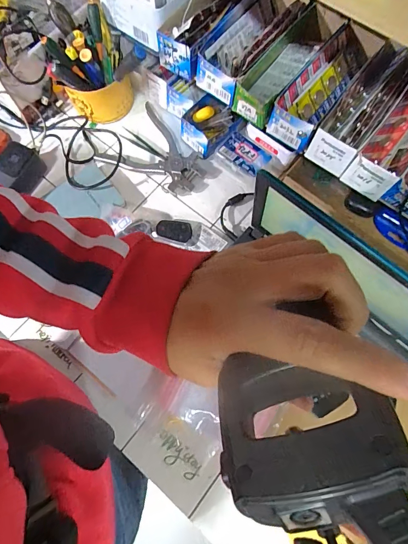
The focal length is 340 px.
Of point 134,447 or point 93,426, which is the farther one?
point 134,447

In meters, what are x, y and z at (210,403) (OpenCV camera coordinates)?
(0.007, 0.171, 0.457)

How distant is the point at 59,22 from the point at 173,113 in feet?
0.737

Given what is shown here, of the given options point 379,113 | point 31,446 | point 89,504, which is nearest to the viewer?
point 31,446

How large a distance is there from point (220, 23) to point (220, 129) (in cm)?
14.7

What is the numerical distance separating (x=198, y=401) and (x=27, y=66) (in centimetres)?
56.9

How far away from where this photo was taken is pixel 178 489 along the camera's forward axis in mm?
461

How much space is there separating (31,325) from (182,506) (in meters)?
0.321

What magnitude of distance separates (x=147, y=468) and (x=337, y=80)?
0.598m

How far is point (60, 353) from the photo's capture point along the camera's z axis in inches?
19.72

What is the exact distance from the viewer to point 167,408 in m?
0.468

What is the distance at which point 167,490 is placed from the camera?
0.460m

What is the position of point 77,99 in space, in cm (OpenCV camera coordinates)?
(-21.0, -28.7, 54.6)

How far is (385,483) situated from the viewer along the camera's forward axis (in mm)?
101

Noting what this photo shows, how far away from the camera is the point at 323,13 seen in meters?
0.491

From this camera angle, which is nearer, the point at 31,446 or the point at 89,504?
the point at 31,446

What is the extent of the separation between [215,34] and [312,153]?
0.751 ft

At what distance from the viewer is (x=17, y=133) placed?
0.598m

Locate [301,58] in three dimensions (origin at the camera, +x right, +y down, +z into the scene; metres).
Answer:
(0.144, -0.319, 0.502)

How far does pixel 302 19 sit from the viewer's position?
19.26 inches

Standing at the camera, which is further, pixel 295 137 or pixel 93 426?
pixel 295 137

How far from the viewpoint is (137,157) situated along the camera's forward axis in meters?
0.584

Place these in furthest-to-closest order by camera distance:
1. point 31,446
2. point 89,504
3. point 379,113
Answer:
point 379,113 > point 89,504 > point 31,446
